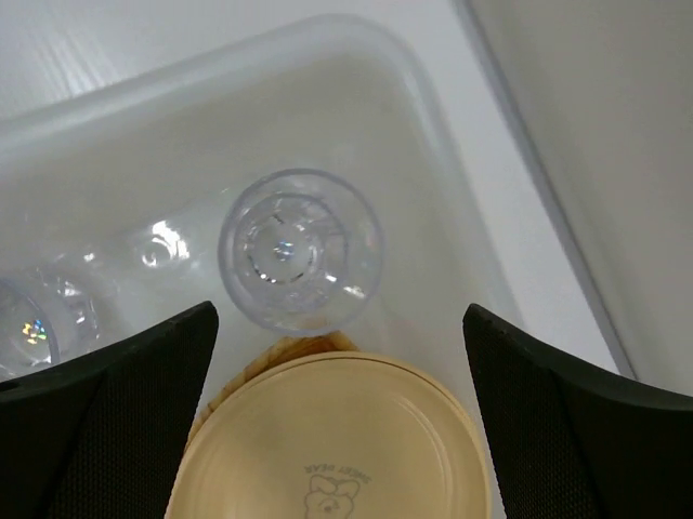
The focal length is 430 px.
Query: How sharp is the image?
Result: Somewhat soft and slightly blurry
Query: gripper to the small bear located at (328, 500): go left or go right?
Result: left
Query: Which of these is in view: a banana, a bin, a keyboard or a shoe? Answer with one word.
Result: Bin
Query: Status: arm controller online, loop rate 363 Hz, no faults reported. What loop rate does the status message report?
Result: 363 Hz
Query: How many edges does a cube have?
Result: 12 edges
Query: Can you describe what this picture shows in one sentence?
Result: Two dark gripper fingers reach over a translucent plastic bin holding clear plastic cups or glasses and a cream-coloured round item with a bear drawing, on top of something with a wavy tan edge.
